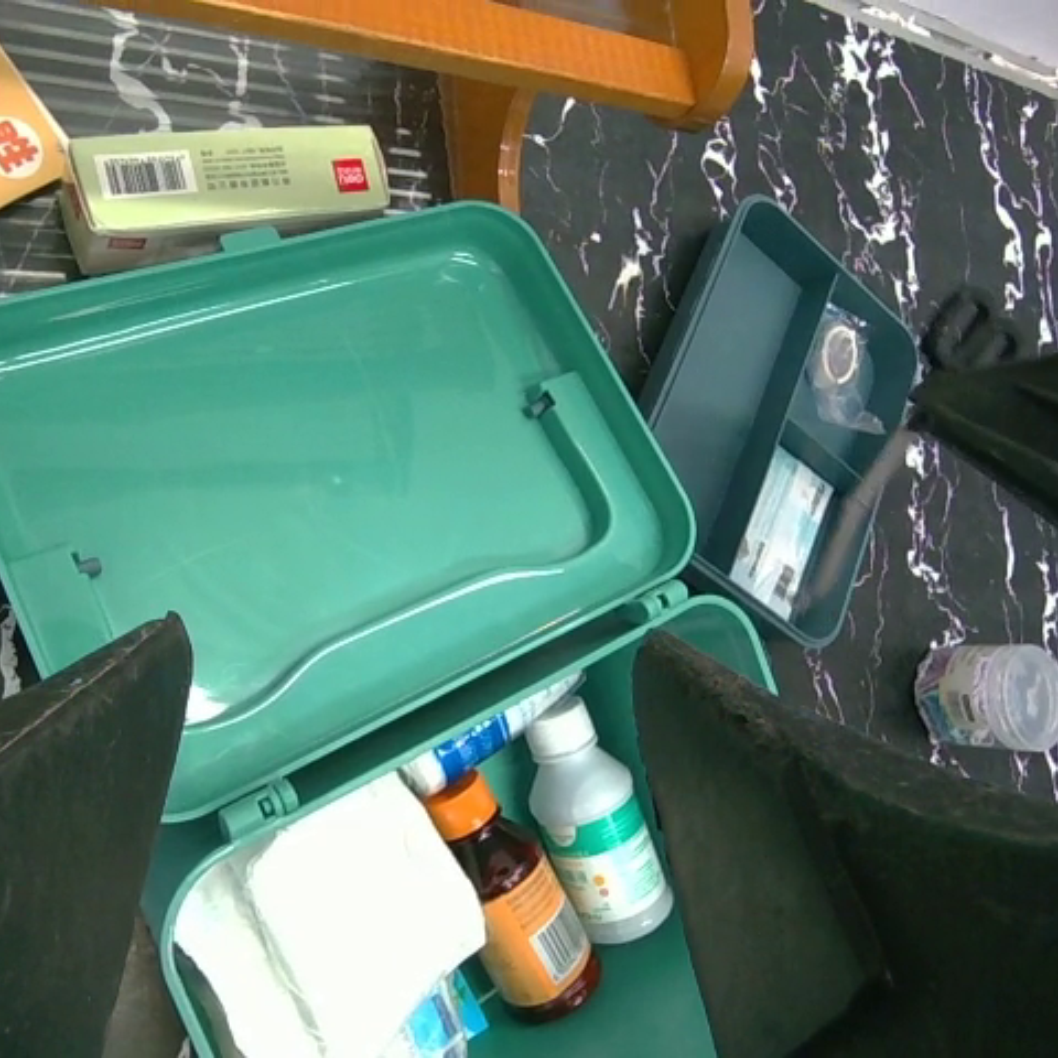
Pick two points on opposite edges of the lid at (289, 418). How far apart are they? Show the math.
Real span ≈ 15.6 cm
Opposite edges: (216, 254), (416, 705)
Span in pixels = √((416 − 216)² + (705 − 254)²) = 493 px
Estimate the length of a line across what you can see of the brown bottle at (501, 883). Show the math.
Real span ≈ 10.2 cm
Opposite edges: (452, 785), (566, 1013)
Span in pixels = √((566 − 452)² + (1013 − 785)²) = 255 px
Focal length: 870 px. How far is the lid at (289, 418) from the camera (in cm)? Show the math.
Distance = focal length × real span / span in pixels = 870 × 15.6 / 493 = 27.5 cm
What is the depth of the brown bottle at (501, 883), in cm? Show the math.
Distance = focal length × real span / span in pixels = 870 × 10.2 / 255 = 34.8 cm
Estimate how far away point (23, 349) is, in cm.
25.8
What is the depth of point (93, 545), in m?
0.255
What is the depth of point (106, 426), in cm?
26.4
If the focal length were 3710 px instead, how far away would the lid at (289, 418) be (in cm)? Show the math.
Distance = focal length × real span / span in pixels = 3710 × 15.6 / 493 = 117.4 cm
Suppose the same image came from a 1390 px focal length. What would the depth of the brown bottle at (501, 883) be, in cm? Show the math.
Distance = focal length × real span / span in pixels = 1390 × 10.2 / 255 = 55.6 cm
